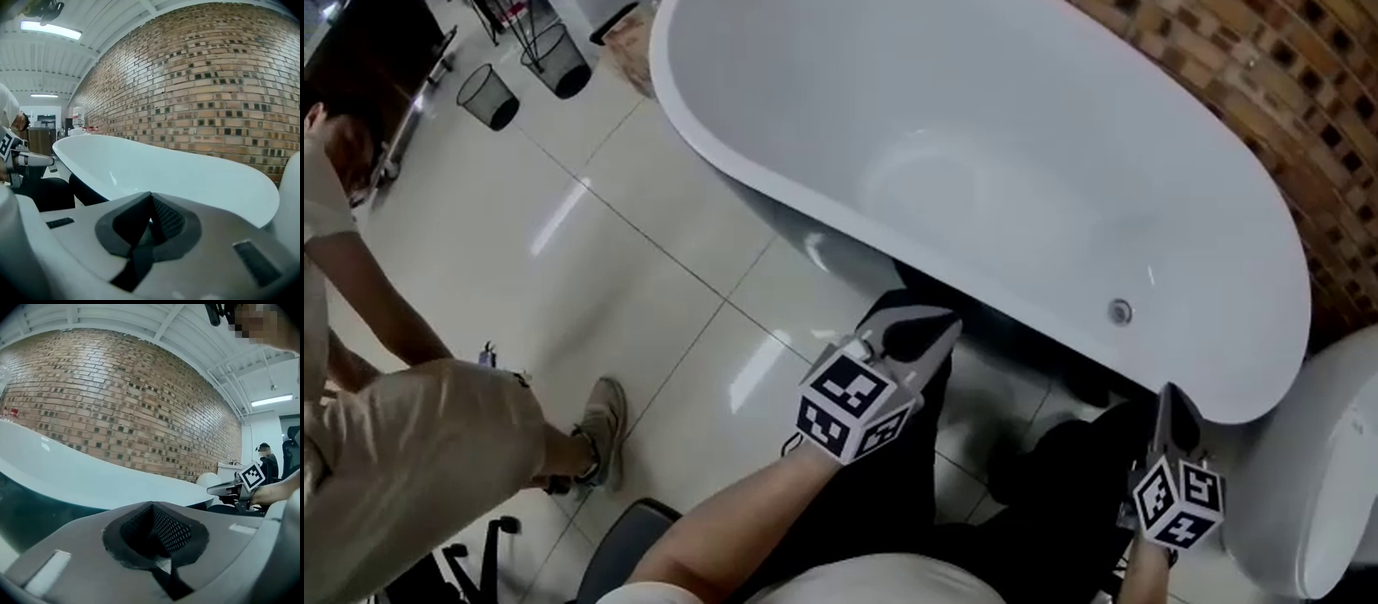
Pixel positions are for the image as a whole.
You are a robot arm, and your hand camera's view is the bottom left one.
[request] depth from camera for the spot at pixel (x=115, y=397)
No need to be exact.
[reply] approx. 70 cm
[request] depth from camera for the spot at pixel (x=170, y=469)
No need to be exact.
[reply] approx. 95 cm
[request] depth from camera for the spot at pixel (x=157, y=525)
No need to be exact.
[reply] approx. 9 cm
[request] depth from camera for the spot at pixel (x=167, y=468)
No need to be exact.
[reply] approx. 93 cm
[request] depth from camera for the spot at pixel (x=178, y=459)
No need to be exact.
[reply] approx. 99 cm
